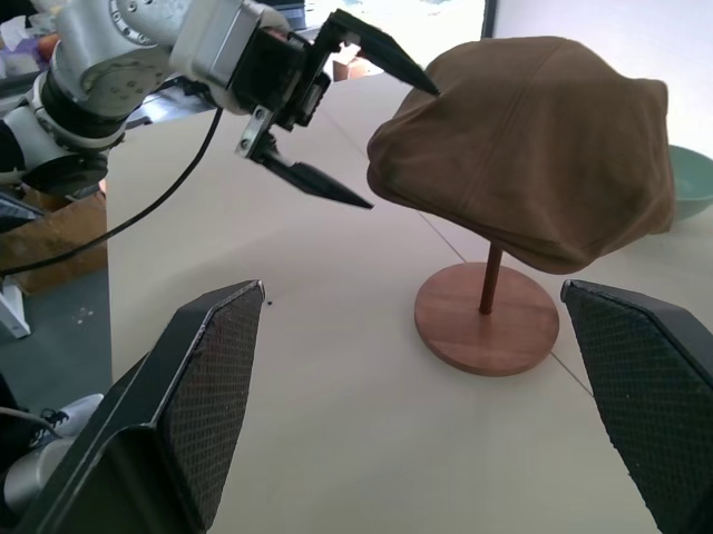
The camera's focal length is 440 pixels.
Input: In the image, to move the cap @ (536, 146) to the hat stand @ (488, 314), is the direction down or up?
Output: down
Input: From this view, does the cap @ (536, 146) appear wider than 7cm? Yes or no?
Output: yes
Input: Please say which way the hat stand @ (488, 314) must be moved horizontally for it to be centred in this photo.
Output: left
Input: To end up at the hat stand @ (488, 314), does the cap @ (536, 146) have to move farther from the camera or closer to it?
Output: farther
